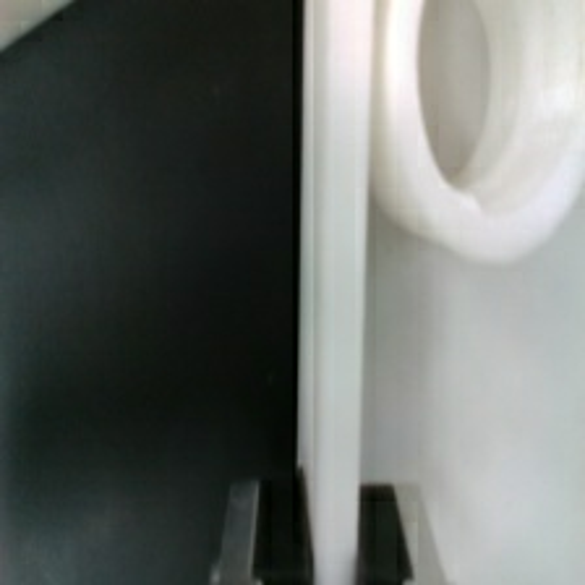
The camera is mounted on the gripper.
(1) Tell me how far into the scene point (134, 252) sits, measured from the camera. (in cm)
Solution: ~10.3 centimetres.
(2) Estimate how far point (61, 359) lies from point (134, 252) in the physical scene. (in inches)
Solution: ~0.9 inches.
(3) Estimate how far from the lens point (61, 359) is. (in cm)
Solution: ~10.4 centimetres.
